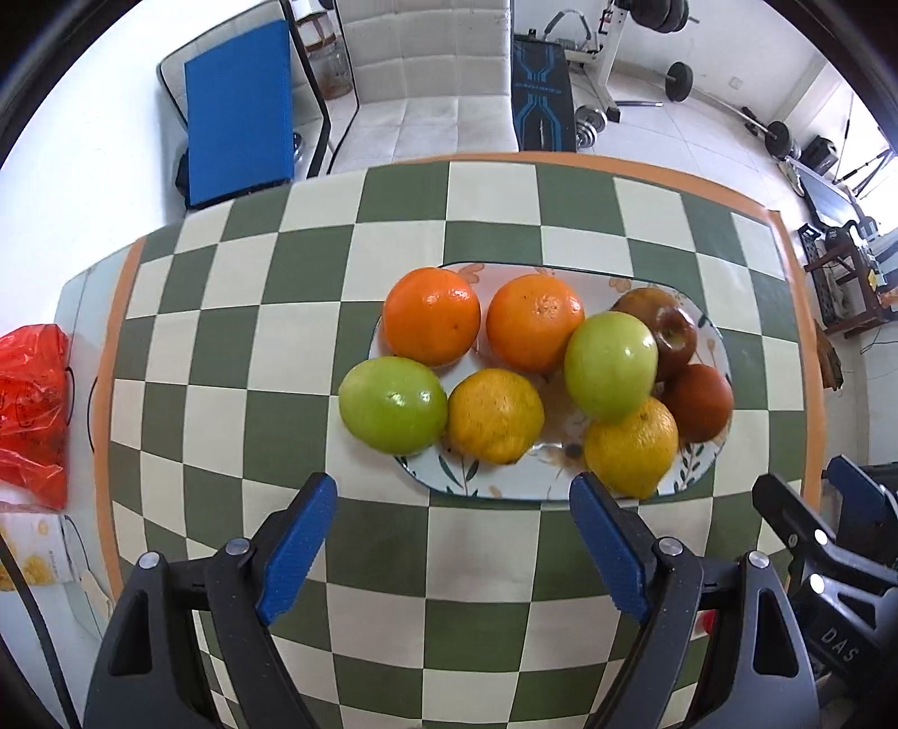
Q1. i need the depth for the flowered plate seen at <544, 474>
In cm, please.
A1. The estimated depth of the flowered plate seen at <544, 474> from the camera is 22.3cm.

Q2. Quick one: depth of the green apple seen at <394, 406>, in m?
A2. From the lens, the green apple seen at <394, 406> is about 0.179m away.

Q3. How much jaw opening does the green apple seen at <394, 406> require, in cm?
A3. To fit around the green apple seen at <394, 406>, the fingers should spread 6.0cm.

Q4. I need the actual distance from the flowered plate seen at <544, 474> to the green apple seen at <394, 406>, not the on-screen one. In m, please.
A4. A straight line from the flowered plate seen at <544, 474> to the green apple seen at <394, 406> would be 0.115m long.

